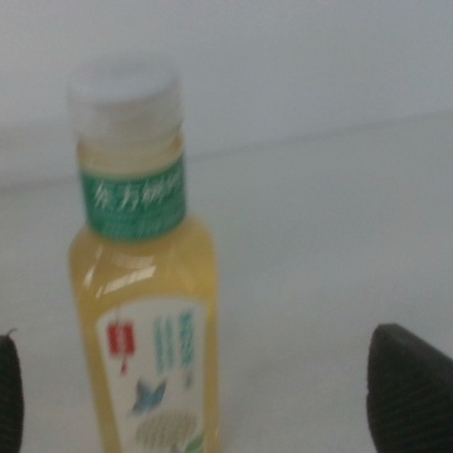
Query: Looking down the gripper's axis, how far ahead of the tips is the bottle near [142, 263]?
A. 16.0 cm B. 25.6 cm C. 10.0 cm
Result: C
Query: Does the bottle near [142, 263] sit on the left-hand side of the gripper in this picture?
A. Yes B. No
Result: A
